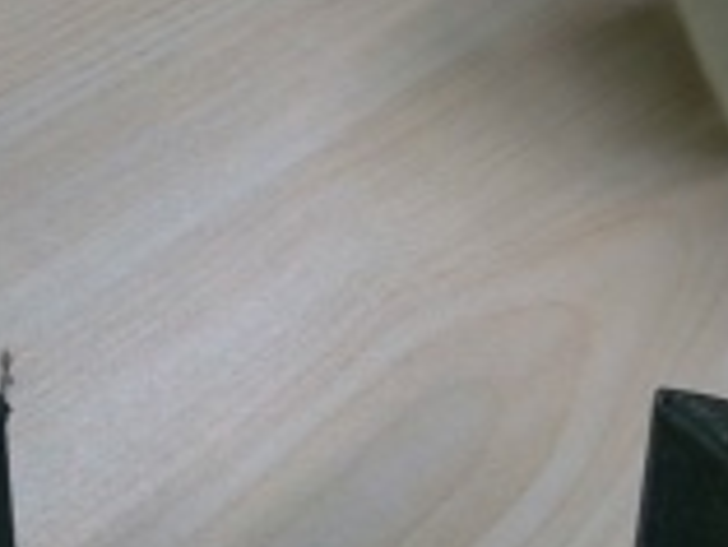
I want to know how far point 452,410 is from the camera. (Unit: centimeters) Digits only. 14.6
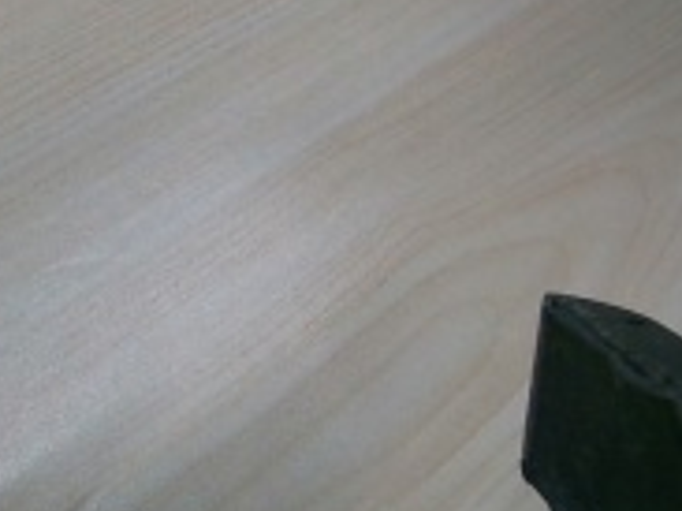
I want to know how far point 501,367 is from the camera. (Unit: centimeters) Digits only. 15.3
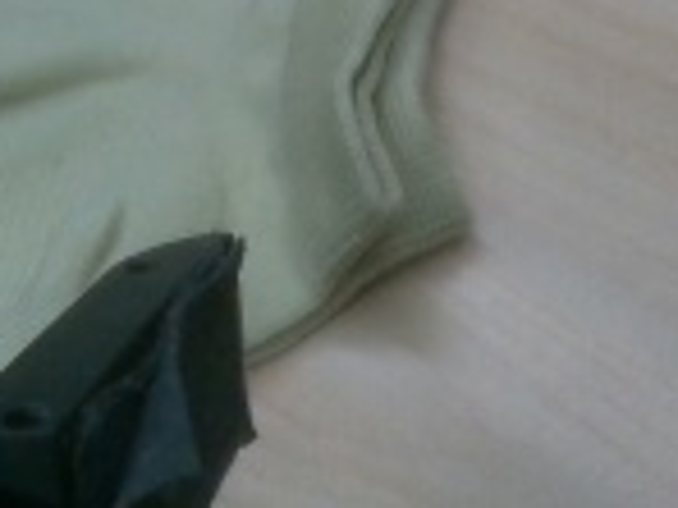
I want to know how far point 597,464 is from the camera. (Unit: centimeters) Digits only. 12.7
